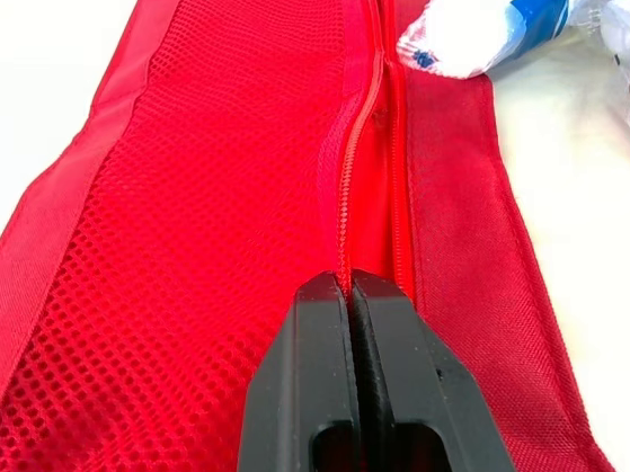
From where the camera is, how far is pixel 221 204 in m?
0.14

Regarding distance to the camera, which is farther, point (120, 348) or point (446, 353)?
point (120, 348)

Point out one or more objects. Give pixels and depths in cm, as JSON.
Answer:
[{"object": "zip", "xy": [395, 141], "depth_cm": 13.9}]

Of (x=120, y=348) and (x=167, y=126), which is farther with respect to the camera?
(x=167, y=126)

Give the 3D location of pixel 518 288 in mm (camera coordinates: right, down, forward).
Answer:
(53, 14, 116)

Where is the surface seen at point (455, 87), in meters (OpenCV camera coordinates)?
(0.051, -0.053, 0.161)

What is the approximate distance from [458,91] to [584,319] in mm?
88

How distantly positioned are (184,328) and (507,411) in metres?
0.08

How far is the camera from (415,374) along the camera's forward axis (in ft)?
0.20

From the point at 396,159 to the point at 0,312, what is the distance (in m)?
0.13

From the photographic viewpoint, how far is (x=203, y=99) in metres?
0.17

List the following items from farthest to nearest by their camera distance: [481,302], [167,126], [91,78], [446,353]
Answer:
[91,78], [167,126], [481,302], [446,353]

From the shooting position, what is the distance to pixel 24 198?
17.3cm

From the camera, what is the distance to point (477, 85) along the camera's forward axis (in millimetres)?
162

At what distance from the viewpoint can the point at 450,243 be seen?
0.12m

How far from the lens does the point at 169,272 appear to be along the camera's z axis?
127 millimetres

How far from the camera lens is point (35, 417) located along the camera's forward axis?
0.11 meters
